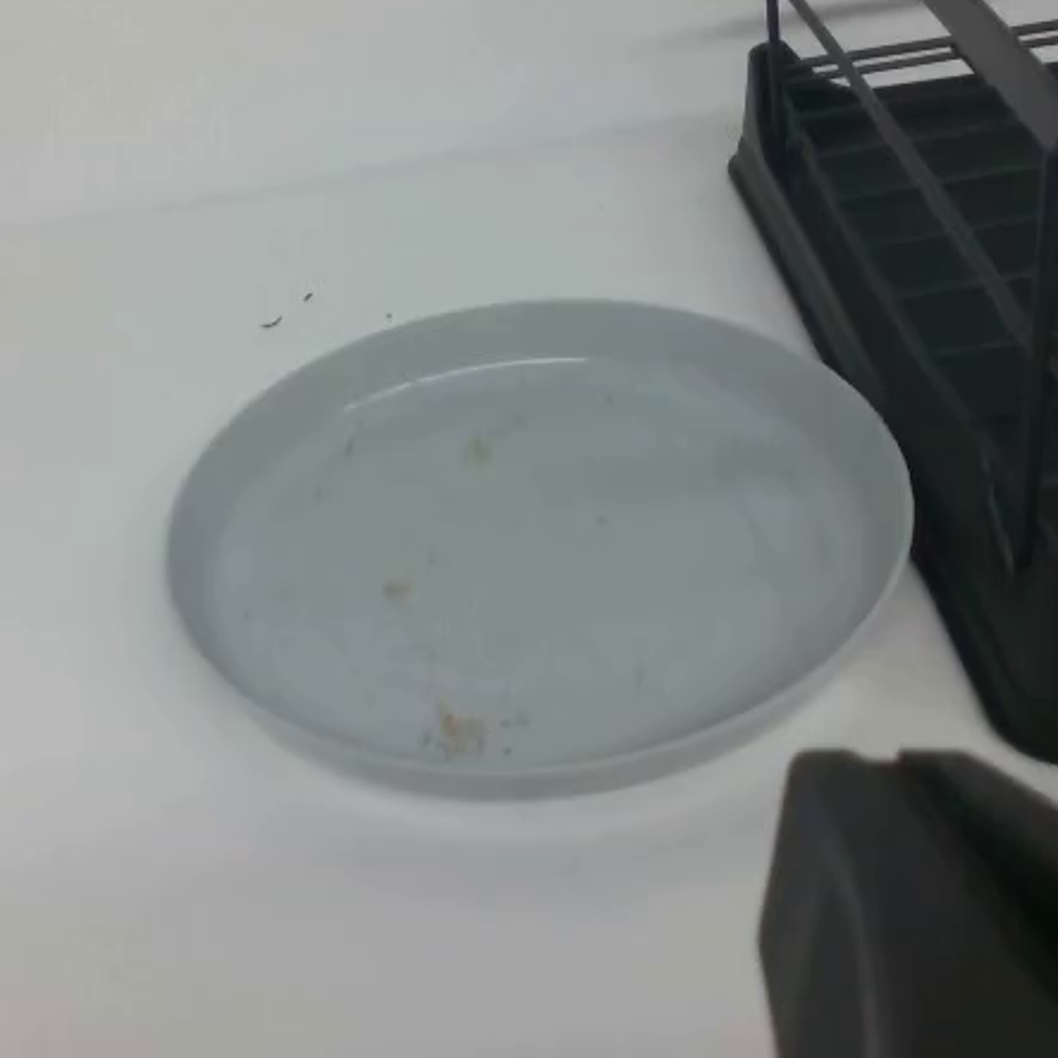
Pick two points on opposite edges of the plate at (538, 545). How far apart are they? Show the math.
Physical size ≈ 19.3 cm
Opposite edges: (171, 573), (912, 524)
Size in the image = √((912 - 171)² + (573 - 524)²) = 743 px
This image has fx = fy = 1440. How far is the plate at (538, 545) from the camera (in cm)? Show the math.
Distance from the camera = focal length · physical size / size in the image = 1440 · 19.3 / 743 = 37.4 cm
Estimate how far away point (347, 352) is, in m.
0.474
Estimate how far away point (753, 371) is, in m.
0.437
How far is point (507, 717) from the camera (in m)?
0.351
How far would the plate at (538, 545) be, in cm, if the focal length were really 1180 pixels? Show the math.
Distance from the camera = focal length · physical size / size in the image = 1180 · 19.3 / 743 = 30.7 cm
